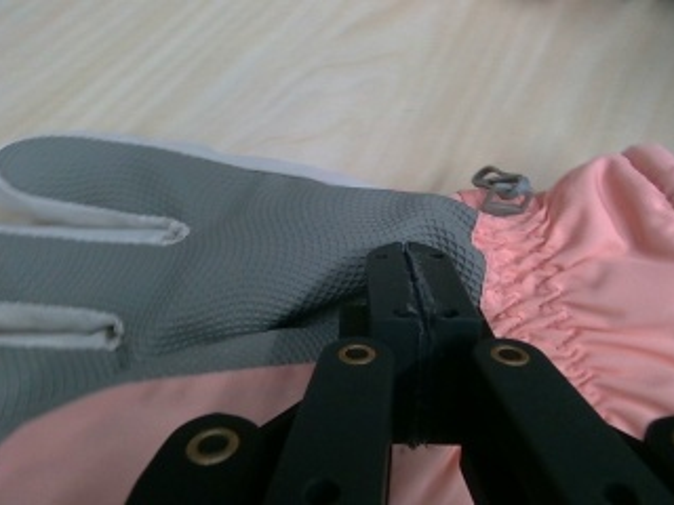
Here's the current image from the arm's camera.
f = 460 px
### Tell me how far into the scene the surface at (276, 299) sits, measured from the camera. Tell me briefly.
Somewhere near 4.6 inches.

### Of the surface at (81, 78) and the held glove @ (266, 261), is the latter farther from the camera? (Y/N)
N

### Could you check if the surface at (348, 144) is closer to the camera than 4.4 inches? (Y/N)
N

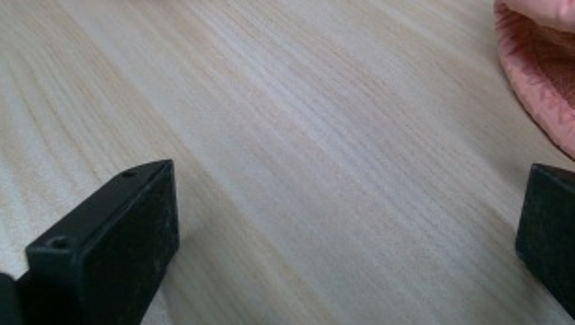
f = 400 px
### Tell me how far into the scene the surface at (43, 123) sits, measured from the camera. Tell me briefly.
Somewhere near 4.8 inches.

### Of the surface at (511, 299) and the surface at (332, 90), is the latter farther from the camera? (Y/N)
Y

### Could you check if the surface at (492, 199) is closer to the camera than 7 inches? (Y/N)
Y

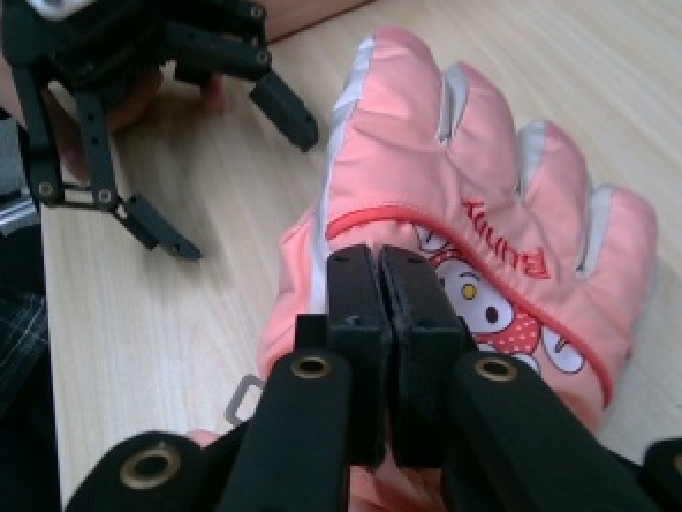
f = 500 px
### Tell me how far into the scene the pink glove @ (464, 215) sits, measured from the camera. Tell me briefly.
Somewhere near 5.4 inches.

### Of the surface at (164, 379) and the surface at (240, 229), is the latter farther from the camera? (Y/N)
Y

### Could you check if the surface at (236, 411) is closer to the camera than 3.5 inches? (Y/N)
N

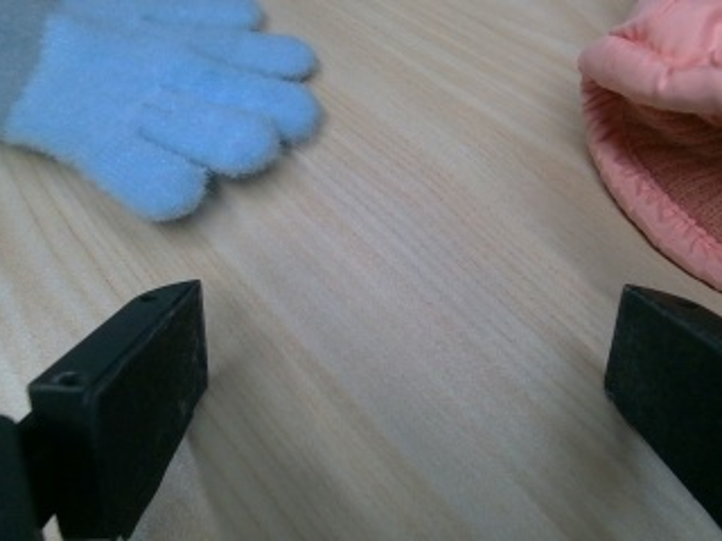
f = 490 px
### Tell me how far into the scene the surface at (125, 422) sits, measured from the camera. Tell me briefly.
Somewhere near 2.4 inches.

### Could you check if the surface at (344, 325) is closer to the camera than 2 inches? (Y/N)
N

